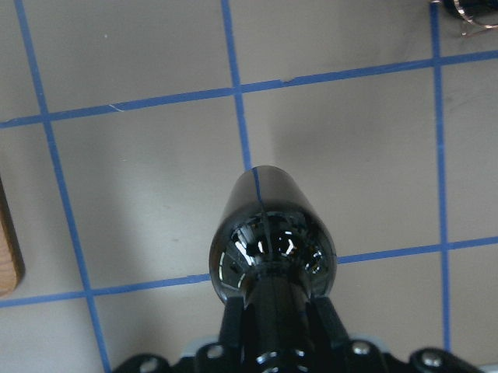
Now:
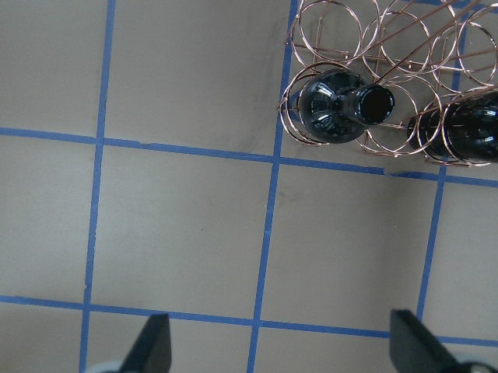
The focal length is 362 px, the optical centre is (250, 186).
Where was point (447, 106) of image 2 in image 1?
out of view
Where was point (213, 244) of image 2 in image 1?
[383, 173]
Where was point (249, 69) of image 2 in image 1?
out of view
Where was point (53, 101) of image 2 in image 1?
[177, 59]
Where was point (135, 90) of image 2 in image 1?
[263, 22]
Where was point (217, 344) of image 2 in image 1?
[406, 278]
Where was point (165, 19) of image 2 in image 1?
out of view
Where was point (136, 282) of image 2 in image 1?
hidden
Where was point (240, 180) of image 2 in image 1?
[400, 95]
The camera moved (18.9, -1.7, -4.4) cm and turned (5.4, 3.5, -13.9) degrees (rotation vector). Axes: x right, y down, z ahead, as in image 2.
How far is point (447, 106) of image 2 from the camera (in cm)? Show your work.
Same point in image 1: out of view, so can't triangulate
Estimated depth ≈ 40.1 cm
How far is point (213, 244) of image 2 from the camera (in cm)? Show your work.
Same point in image 1: (383, 173)
Lens distortion: small
With the camera's turn undone = (383, 173) rotated by (-5.4, -3.5, 13.9) degrees = (354, 236)
Parallax in x = 354 − 213 = 141 px
Pixels from centre = 354 − 250 = 104 px
Depth = (focal length × move right − pixels from centre × move ahead) / parallax = (362 × 18.9 − 104 × (-4.4)) / 141 = (6841.8 − (-457.6)) / 141 = 7299.4 / 141 = 51.8 cm
